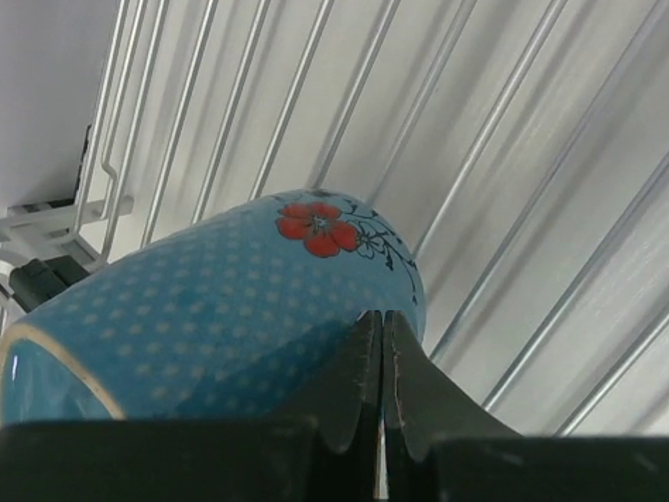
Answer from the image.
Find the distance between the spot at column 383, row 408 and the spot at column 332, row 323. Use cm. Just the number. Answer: 4.8
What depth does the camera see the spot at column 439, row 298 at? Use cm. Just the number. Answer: 23.2
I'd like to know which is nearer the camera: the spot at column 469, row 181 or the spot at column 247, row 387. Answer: spot at column 247, row 387
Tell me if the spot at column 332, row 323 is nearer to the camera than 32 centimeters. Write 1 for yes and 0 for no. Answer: 1
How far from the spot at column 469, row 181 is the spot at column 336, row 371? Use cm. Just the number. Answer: 13.3
